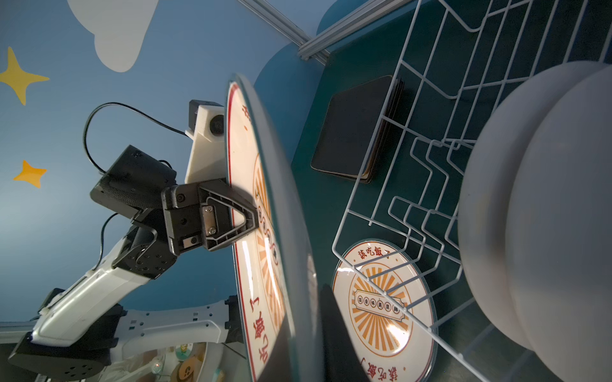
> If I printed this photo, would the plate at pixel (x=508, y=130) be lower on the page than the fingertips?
no
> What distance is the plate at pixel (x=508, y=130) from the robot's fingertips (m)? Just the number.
0.153
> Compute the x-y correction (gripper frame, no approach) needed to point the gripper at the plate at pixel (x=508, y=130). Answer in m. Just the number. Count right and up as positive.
0.128, 0.050
